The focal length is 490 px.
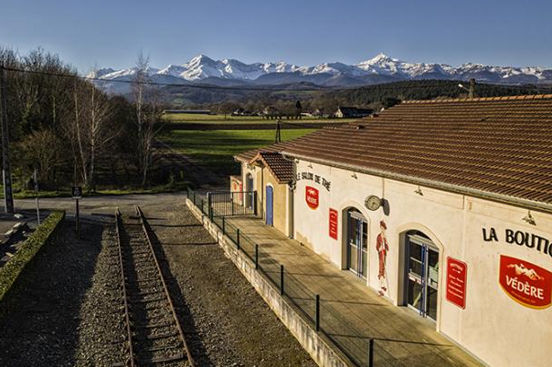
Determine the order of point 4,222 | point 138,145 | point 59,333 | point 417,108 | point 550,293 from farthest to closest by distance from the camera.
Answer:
point 138,145, point 4,222, point 417,108, point 59,333, point 550,293

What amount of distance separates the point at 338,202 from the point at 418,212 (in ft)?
13.2

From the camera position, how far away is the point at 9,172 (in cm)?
2448

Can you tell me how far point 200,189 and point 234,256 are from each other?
20.0 meters

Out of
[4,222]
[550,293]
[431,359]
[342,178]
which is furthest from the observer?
[4,222]

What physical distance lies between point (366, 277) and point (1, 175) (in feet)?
120

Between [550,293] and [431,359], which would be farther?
[431,359]

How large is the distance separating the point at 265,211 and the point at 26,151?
2339cm

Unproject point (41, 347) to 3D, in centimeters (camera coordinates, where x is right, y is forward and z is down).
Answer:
(-539, 1114, 377)

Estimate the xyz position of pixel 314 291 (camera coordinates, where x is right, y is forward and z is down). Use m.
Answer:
(1.06, 13.37, 2.96)

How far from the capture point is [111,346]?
11.4 meters

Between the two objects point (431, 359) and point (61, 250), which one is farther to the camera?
point (61, 250)

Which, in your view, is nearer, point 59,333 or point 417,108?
point 59,333

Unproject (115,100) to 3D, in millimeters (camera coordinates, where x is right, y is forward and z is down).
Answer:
(-15847, 47601, -8170)

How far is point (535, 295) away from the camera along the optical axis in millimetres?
8148

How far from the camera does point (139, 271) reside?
1725cm

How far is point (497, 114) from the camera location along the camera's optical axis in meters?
13.2

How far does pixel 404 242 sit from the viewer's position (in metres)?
12.0

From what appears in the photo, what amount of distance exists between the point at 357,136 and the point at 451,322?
834 cm

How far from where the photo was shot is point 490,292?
362 inches

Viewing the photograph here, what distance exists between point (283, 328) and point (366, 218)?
3.70 metres

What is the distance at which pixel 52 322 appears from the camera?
12.6 metres

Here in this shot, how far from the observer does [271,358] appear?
10.8 meters
